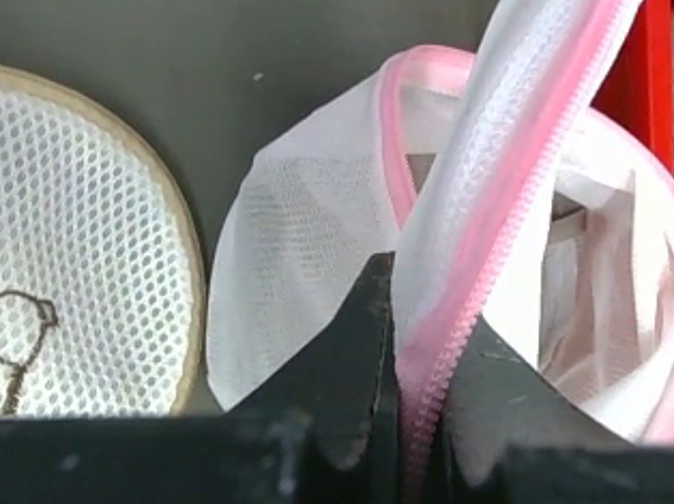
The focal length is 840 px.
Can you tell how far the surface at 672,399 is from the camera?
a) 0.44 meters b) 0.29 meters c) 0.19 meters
b)
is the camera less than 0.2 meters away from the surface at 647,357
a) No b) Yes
a)
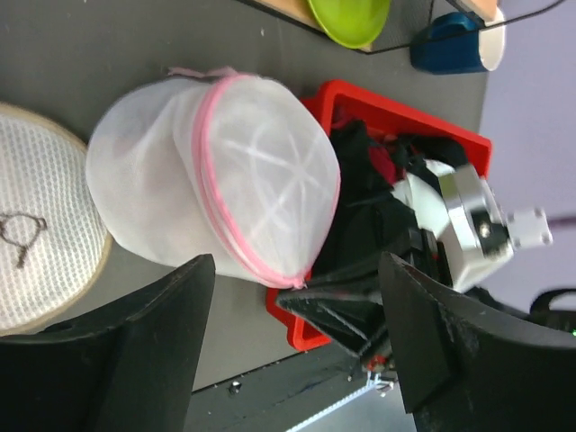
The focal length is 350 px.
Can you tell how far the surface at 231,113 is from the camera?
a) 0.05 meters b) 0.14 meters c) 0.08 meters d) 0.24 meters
d)
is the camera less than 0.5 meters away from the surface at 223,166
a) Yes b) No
a)
